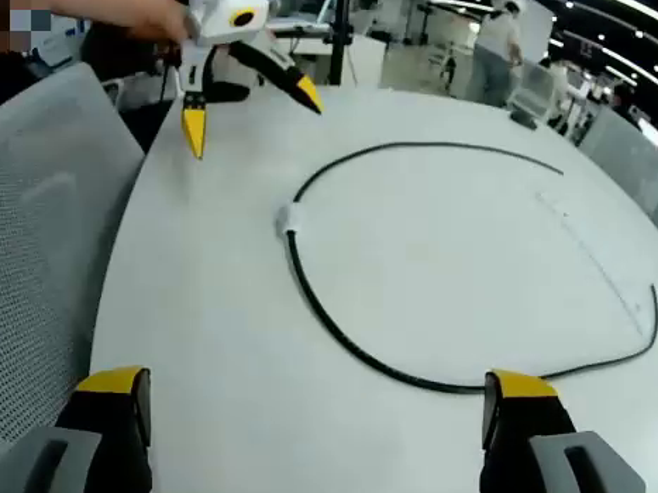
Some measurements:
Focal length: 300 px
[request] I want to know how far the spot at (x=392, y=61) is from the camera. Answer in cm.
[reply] ~437.5 centimeters.
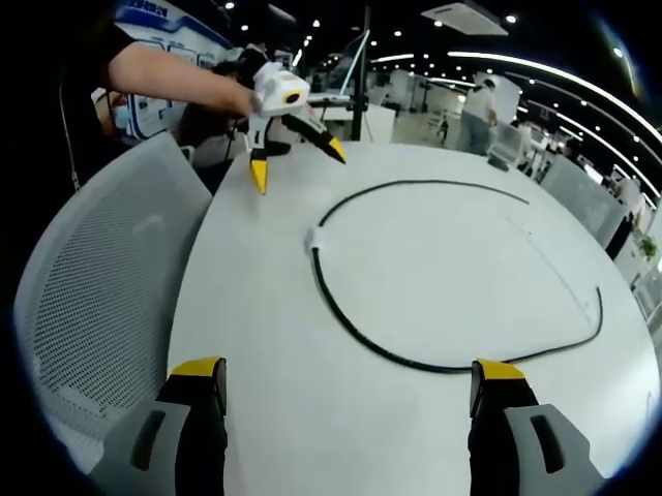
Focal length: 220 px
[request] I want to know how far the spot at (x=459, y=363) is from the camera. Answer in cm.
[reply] ~16.1 centimeters.
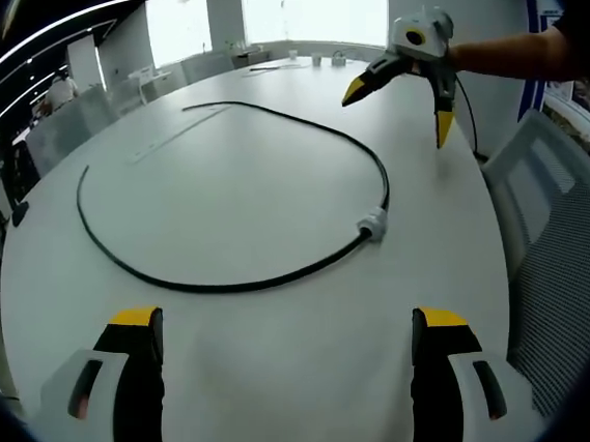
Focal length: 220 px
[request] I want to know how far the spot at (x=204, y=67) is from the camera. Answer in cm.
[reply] ~217.9 centimeters.
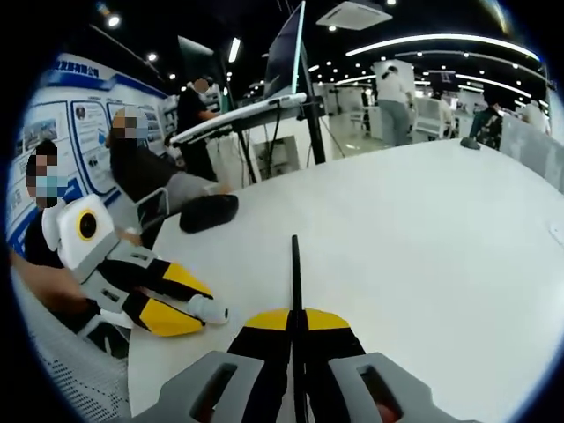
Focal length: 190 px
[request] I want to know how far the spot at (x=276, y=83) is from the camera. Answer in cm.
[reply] ~38.5 centimeters.
